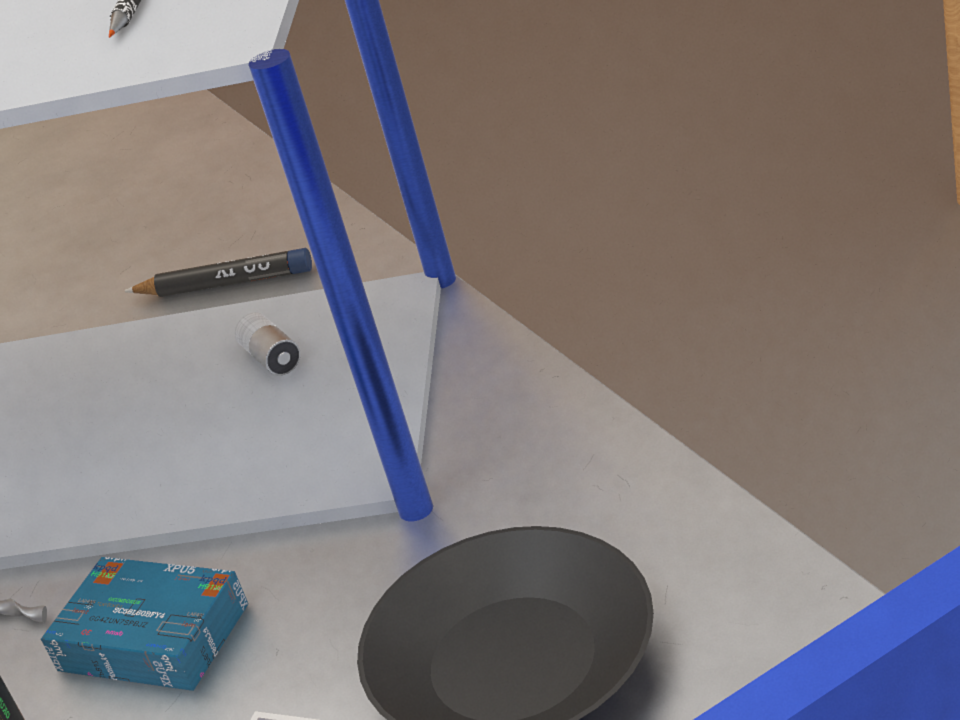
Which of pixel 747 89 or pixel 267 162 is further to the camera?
pixel 747 89

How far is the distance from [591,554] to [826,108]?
1933mm

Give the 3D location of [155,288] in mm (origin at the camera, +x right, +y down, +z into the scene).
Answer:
(-243, -54, 1251)

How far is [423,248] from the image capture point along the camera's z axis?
3.821 ft

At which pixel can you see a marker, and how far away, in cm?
(226, 273), 124.1 cm

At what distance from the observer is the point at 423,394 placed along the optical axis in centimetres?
106.7

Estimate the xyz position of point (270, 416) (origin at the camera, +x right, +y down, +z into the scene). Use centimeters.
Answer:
(-13.6, 3.7, 108.5)

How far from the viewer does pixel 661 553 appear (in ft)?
2.99

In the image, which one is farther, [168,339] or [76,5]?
[168,339]

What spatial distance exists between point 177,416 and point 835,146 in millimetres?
1700

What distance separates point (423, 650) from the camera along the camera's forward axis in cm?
88.4

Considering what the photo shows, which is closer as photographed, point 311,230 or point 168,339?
point 311,230

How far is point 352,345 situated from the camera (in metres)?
0.91

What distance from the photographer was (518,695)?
2.776ft

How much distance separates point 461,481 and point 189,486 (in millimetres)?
176

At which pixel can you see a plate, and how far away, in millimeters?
[507, 629], 886 millimeters

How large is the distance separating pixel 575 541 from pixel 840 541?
1.05 m

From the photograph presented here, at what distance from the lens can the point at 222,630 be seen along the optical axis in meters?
0.93

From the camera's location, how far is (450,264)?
1179 mm
